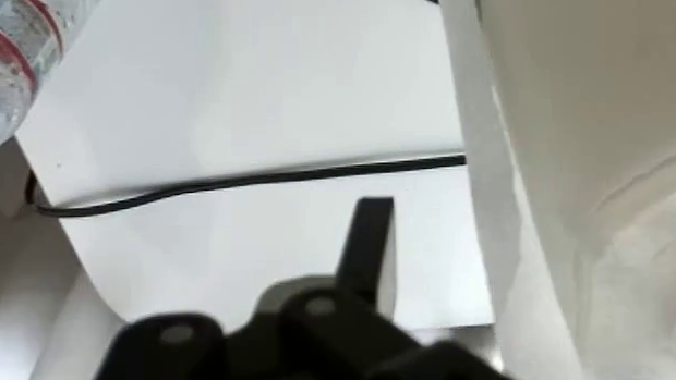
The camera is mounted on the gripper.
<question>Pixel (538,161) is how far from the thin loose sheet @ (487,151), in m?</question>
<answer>Close to 0.052 m.</answer>
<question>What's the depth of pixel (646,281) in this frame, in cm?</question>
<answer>Estimated at 21.6 cm.</answer>
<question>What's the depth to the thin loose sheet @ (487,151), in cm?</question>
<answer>The depth is 30.5 cm.</answer>
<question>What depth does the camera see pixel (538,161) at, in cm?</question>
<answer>The depth is 25.4 cm.</answer>
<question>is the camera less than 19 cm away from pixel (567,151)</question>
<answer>no</answer>
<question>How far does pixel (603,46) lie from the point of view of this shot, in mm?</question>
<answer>Approximately 251 mm.</answer>
